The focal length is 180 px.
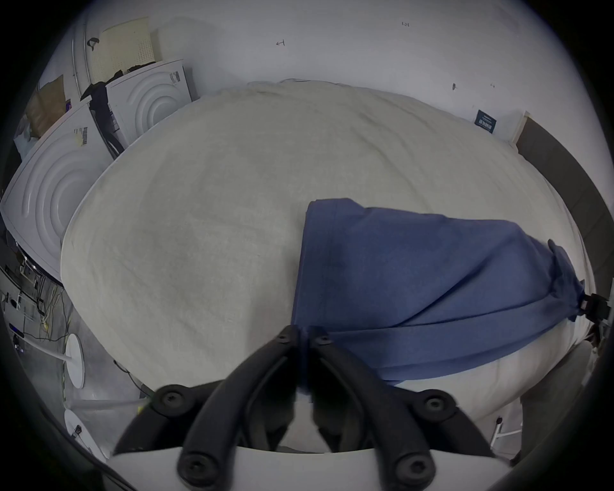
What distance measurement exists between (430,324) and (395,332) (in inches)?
1.34

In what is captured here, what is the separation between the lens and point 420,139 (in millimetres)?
280

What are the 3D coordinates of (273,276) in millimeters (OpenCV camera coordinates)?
(-26, 24, 139)

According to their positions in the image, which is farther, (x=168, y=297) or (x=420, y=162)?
(x=420, y=162)

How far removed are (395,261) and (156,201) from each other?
0.974 ft

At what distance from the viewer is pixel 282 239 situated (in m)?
0.157

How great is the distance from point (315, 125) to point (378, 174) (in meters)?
0.165

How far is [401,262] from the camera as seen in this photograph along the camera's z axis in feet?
0.459

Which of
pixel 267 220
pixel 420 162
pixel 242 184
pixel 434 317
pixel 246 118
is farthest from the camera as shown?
pixel 246 118

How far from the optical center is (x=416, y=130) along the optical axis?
0.305m

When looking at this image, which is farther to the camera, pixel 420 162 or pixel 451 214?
pixel 420 162

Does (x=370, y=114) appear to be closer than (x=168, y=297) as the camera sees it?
No

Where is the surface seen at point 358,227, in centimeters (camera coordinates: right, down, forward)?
(4.5, -1.7, 15.6)

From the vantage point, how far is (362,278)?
0.136 m

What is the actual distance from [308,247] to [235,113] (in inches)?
16.93

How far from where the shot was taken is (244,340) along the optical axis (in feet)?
0.374

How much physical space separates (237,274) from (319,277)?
0.215 ft

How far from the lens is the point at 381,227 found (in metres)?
0.154

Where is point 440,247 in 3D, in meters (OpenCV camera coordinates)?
(0.128, 0.001, 0.144)

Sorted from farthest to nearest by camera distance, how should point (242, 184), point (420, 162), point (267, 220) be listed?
point (420, 162), point (242, 184), point (267, 220)

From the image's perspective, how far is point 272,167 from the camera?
213 mm

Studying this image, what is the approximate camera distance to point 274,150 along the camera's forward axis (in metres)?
0.237

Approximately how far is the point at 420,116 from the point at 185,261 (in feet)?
2.244
